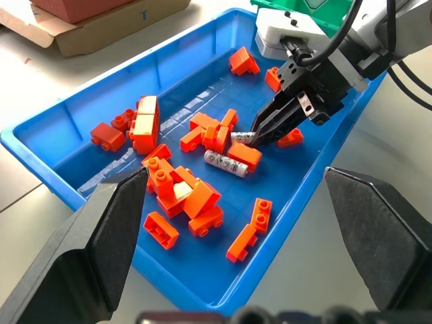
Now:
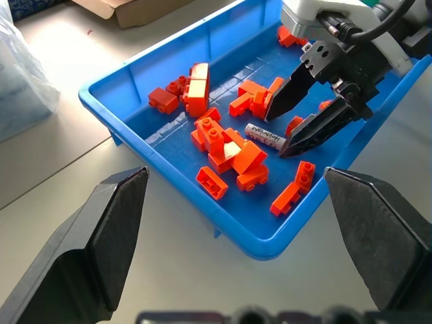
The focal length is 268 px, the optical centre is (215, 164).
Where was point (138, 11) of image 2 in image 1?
[82, 39]
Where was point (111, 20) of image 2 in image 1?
[52, 48]
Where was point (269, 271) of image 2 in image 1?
out of view
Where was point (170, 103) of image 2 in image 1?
[115, 140]
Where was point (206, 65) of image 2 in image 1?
[154, 97]
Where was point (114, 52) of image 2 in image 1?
[58, 81]
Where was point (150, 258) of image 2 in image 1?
out of view
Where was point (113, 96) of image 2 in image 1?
[46, 136]
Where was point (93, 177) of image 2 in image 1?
[22, 231]
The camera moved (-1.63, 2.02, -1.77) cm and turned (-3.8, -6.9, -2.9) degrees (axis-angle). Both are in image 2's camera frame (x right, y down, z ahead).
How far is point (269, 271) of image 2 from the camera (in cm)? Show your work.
Same point in image 1: out of view, so can't triangulate
Depth by eye ≈ 20.5 cm
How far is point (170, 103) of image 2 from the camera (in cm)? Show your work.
Same point in image 1: (115, 140)
Lens distortion: small
With the camera's turn undone = (115, 140) rotated by (3.8, 6.9, 2.9) degrees = (151, 119)
Parallax in x = 151 - 170 = -19 px
Pixels from centre = 151 - 215 = -64 px
Depth = (focal length × move right - pixels from centre × move ahead) / parallax = (268 × (-1.63) - (-64) × (-1.77)) / (-19) = (-436.84 - 113.28) / (-19) = -550.12 / (-19) = 29.0 cm
